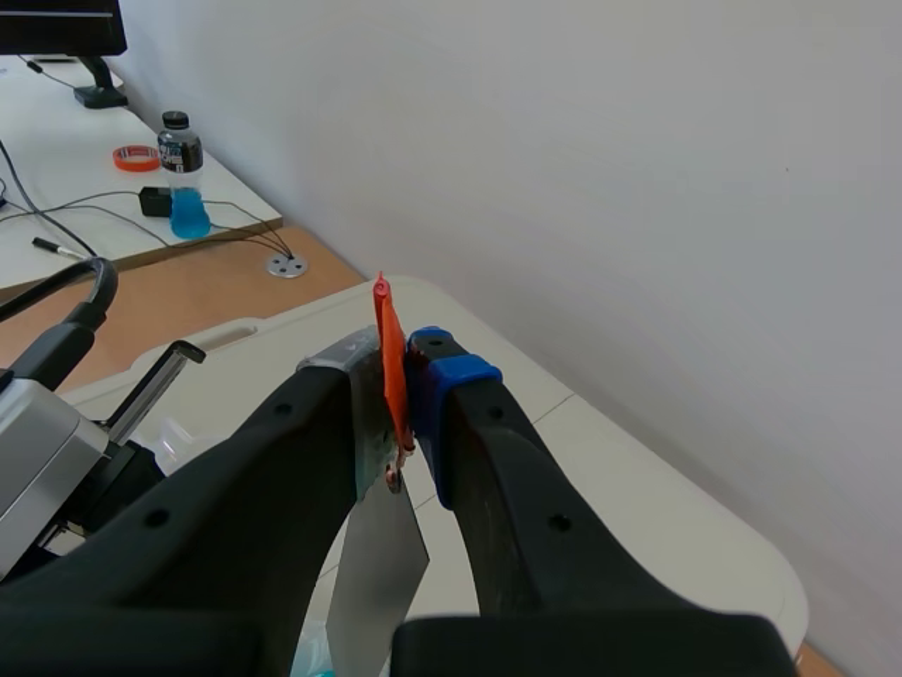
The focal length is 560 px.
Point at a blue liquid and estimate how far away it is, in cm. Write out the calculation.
Location: (189, 219)
Edge pixels: (183, 188), (193, 237)
Size in pixels = sqrt((193 - 183)^2 + (237 - 188)^2) = 50 px
Actual size: about 9.1 cm
Distance from the camera = focal length * actual size / size in pixels = 560 * 9.1 / 50 = 101.9 cm
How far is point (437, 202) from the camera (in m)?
0.838
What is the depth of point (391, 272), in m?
0.987
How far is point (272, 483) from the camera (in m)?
0.078
